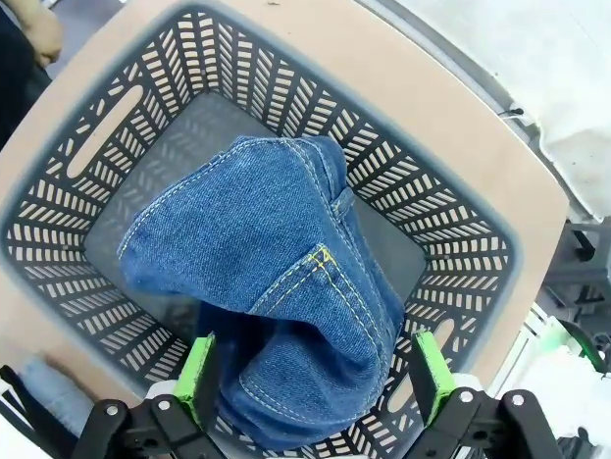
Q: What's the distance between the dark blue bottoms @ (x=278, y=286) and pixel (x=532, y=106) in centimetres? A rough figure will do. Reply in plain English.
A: Roughly 168cm.
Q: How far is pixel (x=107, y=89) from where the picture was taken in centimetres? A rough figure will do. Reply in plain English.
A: It's 19cm away.
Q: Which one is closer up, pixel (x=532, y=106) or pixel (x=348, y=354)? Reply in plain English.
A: The nearer one is pixel (x=348, y=354).
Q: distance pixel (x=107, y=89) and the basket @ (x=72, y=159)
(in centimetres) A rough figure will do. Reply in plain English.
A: About 5cm, straight-line.
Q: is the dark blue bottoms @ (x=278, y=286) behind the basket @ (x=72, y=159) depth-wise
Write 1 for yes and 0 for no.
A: 0
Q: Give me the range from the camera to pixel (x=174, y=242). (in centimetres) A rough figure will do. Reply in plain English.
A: I'd estimate 15cm.
